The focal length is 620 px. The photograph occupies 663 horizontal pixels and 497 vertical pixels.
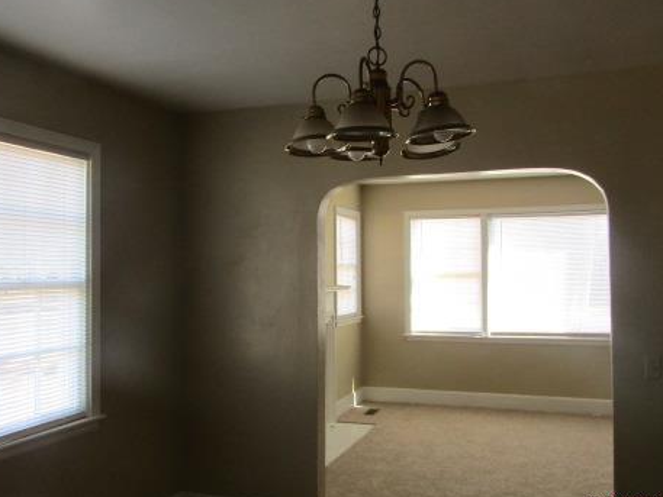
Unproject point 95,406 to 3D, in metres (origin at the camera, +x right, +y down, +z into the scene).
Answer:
(-1.32, 0.88, 3.44)

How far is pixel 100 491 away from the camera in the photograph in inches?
136

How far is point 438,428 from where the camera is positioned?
240 inches

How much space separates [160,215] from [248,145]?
2.40 ft

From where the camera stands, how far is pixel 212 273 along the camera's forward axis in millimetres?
4141

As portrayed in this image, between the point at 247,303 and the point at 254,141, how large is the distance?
1061 millimetres

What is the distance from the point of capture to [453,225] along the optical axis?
716cm

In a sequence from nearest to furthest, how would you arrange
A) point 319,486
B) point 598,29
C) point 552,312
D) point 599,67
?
point 598,29
point 599,67
point 319,486
point 552,312

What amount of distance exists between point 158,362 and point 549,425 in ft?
13.3

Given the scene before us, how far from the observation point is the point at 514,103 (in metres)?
3.50

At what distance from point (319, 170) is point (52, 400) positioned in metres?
2.01

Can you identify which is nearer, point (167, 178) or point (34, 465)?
point (34, 465)

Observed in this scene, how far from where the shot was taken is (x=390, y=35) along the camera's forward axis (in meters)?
2.80

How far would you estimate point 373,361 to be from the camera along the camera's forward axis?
7387 millimetres

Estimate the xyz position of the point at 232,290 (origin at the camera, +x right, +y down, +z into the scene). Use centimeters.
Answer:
(-65, 28, 409)

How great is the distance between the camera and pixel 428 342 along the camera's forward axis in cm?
717

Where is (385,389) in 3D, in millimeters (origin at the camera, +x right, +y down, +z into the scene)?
(631, 1659, 7292)

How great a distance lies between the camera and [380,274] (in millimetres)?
7413

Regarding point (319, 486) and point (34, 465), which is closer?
point (34, 465)

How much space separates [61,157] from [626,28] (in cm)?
280

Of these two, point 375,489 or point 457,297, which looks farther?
point 457,297

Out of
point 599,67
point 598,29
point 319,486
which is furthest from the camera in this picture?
point 319,486

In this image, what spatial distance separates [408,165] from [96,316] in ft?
6.49
